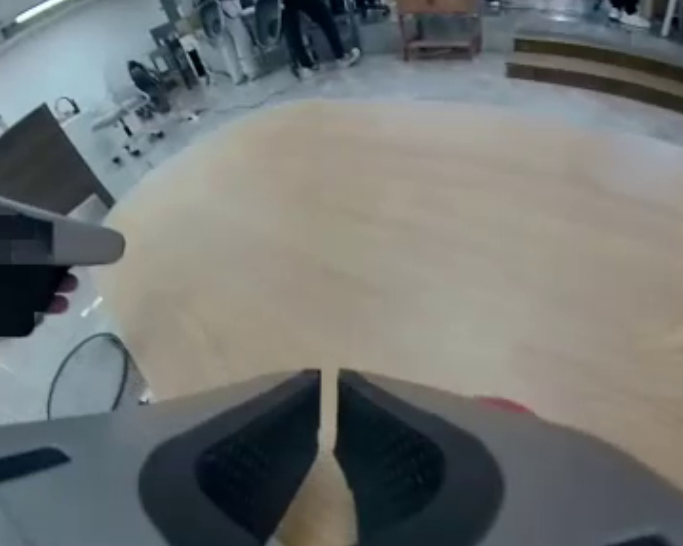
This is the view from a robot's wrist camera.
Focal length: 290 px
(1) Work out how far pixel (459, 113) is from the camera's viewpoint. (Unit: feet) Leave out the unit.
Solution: 1
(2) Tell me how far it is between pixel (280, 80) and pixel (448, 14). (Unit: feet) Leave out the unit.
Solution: 5
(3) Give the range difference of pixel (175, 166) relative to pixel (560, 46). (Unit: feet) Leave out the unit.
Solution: -3
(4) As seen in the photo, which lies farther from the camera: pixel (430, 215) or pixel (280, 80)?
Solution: pixel (280, 80)
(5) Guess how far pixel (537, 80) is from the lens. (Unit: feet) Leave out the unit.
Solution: 4
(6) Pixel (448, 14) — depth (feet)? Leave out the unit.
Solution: 5
